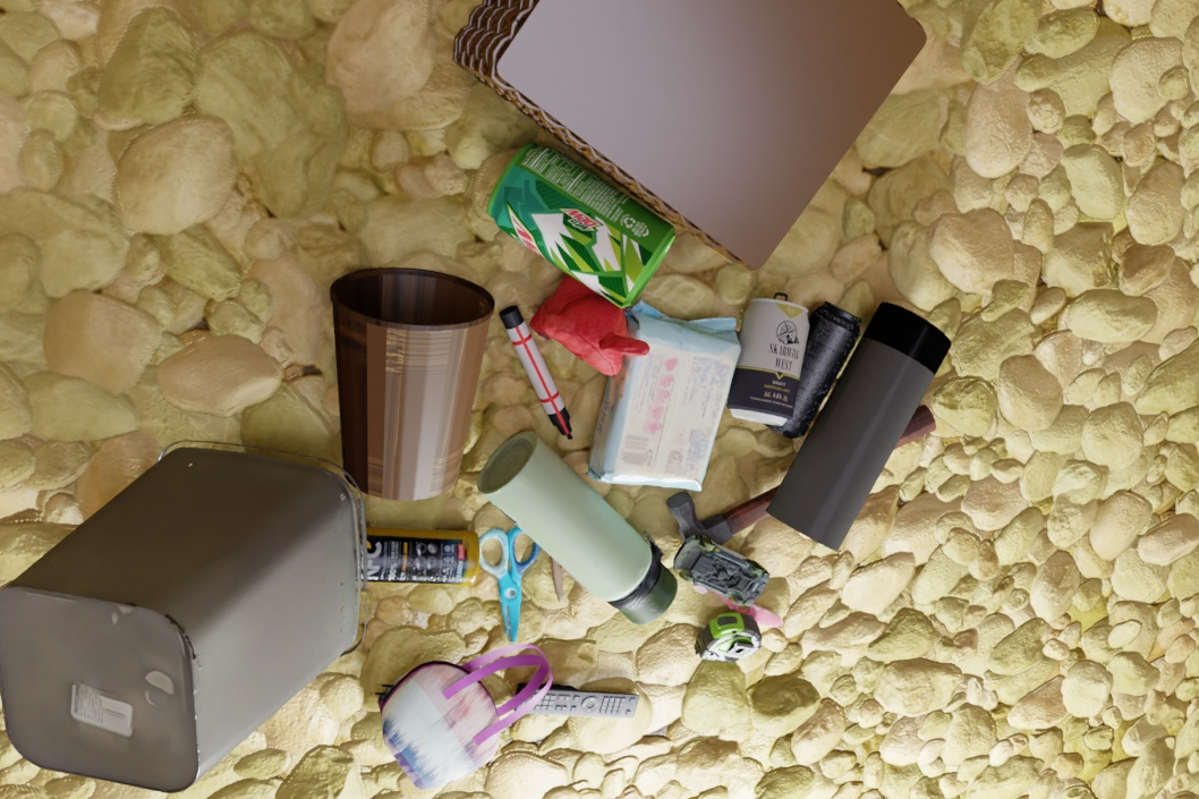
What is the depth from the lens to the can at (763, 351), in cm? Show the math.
Edge pixels: (781, 293), (758, 423)
True size across the line of sight: about 12.7 cm
Size in pixels = sqrt((781 - 758)^2 + (423 - 293)^2) = 132 px
Focal length: about 1040 px
Distance = focal length * true size / size in pixels = 1040 * 12.7 / 132 = 100.1 cm
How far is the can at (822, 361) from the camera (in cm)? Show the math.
Edge pixels: (841, 308), (786, 437)
True size across the line of sight: about 14.0 cm
Size in pixels = sqrt((841 - 786)^2 + (437 - 308)^2) = 140 px
Distance = focal length * true size / size in pixels = 1040 * 14.0 / 140 = 104.0 cm
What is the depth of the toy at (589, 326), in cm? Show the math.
Edge pixels: (549, 296), (644, 355)
True size across the line of sight: about 9.9 cm
Size in pixels = sqrt((644 - 549)^2 + (355 - 296)^2) = 112 px
Distance = focal length * true size / size in pixels = 1040 * 9.9 / 112 = 91.9 cm
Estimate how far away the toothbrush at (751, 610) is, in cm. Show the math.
Edge pixels: (699, 584), (777, 628)
True size across the line of sight: about 9.8 cm
Size in pixels = sqrt((777 - 699)^2 + (628 - 584)^2) = 90 px
Distance = focal length * true size / size in pixels = 1040 * 9.8 / 90 = 113.2 cm
